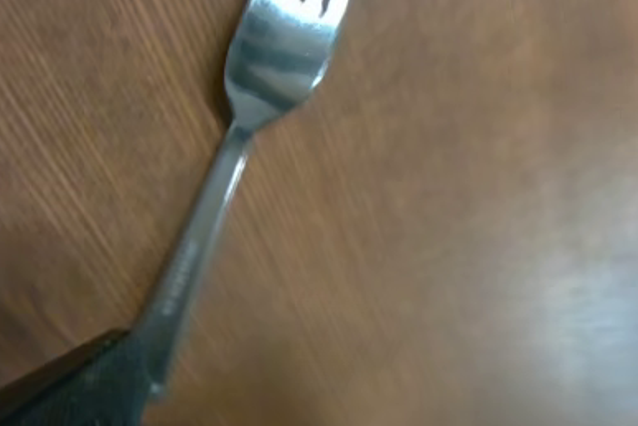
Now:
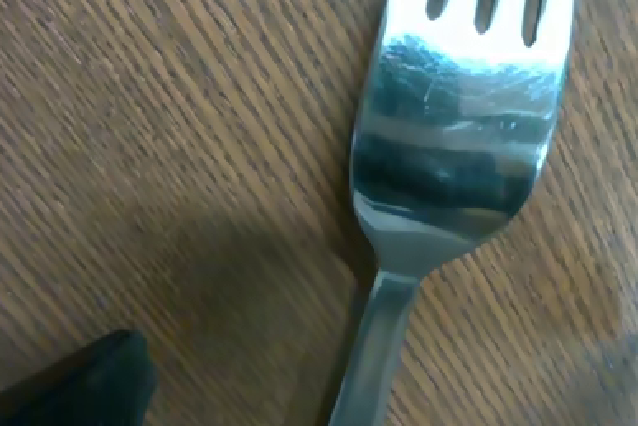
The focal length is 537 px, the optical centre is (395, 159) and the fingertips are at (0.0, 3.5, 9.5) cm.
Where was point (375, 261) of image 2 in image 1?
[231, 115]
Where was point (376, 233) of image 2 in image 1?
[234, 100]
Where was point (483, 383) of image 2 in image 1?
[284, 206]
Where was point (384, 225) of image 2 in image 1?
[239, 97]
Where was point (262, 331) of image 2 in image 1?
[158, 154]
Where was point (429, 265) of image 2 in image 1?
[261, 122]
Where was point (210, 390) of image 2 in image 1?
[118, 188]
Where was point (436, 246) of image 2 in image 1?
[265, 112]
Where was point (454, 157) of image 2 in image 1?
[279, 66]
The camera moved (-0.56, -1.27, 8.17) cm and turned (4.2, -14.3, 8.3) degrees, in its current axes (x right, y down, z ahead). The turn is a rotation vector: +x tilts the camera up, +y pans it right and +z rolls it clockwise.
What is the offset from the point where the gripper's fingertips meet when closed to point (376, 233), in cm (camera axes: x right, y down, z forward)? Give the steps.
Same point in image 1: (234, 100)
Lens distortion: small
Without the rotation = (234, 100) rotated by (-4.2, 14.3, -8.3) degrees = (369, 155)
Parallax in y = 155 - 233 = -78 px
Pixels from centre = 155 - 159 = -4 px
Depth = (focal length · move down - pixels from centre · move ahead) / parallax = (537 · (-1.27) - (-4) · 8.17) / (-78) = (-681.99 - (-32.68)) / (-78) = -649.31 / (-78) = 8.3 cm
Right of the camera = (x - centre x) · depth / focal length = (376 - 395) · 8.3 / 537 = -0.3 cm
Down from the camera = (y - centre y) · depth / focal length = (233 - 159) · 8.3 / 537 = 1.1 cm
From the fingertips = (right, down, depth) - fingertips = (-0.3, 1.1, 8.3) - (0.0, 3.5, 9.5) = (-0.3, -2.4, -1.2) cm
Between the fingers? no
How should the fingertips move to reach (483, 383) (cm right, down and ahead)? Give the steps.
Same point in image 1: (284, 206)
Lens distortion: small
Without the rotation = (284, 206) rotated by (-4.2, 14.3, -8.3) degrees = (429, 251)
Parallax in y = 251 - 383 = -132 px
Pixels from centre = 251 - 159 = 92 px
Depth = (focal length · move down - pixels from centre · move ahead) / parallax = (537 · (-1.27) - 92 · 8.17) / (-132) = (-681.99 - 751.64) / (-132) = -1433.63 / (-132) = 10.9 cm
Right of the camera = (x - centre x) · depth / focal length = (483 - 395) · 10.9 / 537 = 1.8 cm
Down from the camera = (y - centre y) · depth / focal length = (383 - 159) · 10.9 / 537 = 4.5 cm
From the fingertips = (right, down, depth) - fingertips = (1.8, 4.5, 10.9) - (0.0, 3.5, 9.5) = (1.8, 1.0, 1.4) cm
Between the fingers? maybe
